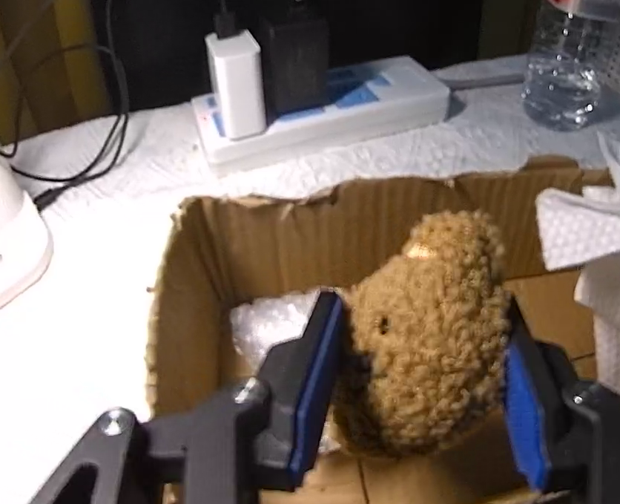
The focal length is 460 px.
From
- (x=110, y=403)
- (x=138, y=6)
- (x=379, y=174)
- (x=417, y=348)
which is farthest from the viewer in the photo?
(x=138, y=6)

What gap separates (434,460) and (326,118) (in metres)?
0.221

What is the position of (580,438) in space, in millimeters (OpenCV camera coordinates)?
(45, 35, 65)

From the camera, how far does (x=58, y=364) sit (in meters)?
0.204

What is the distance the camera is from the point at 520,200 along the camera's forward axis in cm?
19.3

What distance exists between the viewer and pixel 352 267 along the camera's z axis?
0.211 meters

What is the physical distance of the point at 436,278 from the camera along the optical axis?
100 mm

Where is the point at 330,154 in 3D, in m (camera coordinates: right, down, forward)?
(0.013, -0.067, 0.306)

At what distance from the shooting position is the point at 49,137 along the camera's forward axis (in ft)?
1.040

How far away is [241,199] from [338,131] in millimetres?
143

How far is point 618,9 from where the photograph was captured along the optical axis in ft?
0.777

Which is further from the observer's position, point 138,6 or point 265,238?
point 138,6

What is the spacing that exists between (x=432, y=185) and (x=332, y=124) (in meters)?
0.134

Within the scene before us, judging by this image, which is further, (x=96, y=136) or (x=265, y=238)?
(x=96, y=136)

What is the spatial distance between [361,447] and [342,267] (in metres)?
0.112

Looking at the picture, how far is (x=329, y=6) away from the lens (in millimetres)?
709

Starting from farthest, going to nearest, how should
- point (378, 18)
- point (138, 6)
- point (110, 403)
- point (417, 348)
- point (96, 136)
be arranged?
point (378, 18), point (138, 6), point (96, 136), point (110, 403), point (417, 348)

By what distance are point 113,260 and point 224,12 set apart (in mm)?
160

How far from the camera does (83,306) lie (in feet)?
0.751

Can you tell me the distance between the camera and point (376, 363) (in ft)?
0.335

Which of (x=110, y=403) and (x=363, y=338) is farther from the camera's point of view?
(x=110, y=403)

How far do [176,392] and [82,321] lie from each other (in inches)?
4.34

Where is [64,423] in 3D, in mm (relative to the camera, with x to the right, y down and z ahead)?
(-120, 83, 183)
